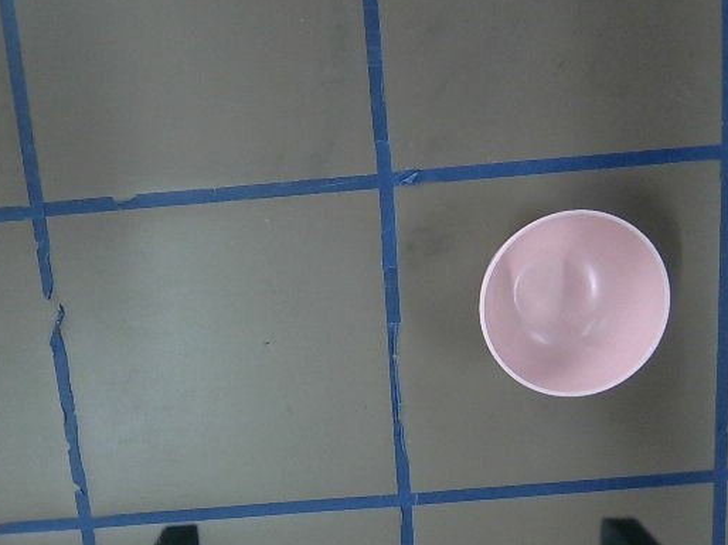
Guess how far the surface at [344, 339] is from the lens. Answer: 18.5 inches
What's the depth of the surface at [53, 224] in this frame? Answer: 17.9 inches
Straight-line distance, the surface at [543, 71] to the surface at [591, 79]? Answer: 1.3 inches
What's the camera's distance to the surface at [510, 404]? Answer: 18.9 inches
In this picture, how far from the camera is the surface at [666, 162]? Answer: 18.0 inches
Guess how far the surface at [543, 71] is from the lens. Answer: 17.6 inches
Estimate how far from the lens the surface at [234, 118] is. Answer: 17.6 inches
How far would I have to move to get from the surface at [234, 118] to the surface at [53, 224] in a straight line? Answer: 5.8 inches
